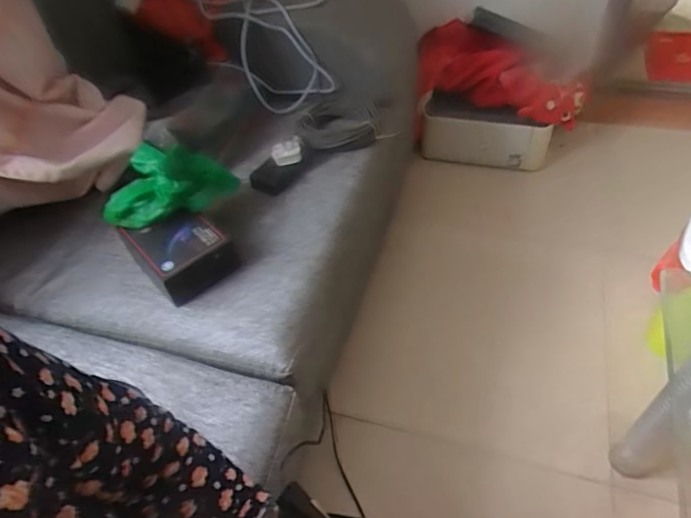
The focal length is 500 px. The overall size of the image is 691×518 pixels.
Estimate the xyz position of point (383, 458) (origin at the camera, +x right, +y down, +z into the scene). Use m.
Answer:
(0.075, 0.391, 0.978)

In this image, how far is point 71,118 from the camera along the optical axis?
82.7cm

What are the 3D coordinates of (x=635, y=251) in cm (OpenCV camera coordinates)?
(69.4, -1.8, 119.5)

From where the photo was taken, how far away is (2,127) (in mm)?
767

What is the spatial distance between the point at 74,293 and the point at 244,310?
28.5 centimetres

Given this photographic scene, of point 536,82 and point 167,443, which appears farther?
point 536,82

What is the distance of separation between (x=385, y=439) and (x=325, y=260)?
0.446 metres

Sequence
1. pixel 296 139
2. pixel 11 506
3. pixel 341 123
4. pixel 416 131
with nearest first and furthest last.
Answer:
pixel 11 506 < pixel 296 139 < pixel 341 123 < pixel 416 131

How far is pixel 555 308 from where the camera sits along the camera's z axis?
1191 mm

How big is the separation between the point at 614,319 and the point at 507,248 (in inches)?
12.66

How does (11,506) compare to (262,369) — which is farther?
(262,369)

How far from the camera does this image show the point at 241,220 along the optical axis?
84.7cm

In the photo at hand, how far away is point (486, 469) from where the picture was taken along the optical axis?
3.104ft

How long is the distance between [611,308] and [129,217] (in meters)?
1.019

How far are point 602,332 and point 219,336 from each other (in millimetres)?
862

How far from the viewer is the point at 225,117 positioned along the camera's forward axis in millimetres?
947

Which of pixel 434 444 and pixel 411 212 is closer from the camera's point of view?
pixel 434 444

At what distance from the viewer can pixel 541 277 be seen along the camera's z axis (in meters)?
1.251

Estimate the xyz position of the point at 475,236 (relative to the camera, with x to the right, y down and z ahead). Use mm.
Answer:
(368, -65, 1409)

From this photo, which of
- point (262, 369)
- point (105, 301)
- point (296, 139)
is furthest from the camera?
point (296, 139)

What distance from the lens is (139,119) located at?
34.24 inches

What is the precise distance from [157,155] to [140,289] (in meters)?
0.200

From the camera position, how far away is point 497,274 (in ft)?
4.234
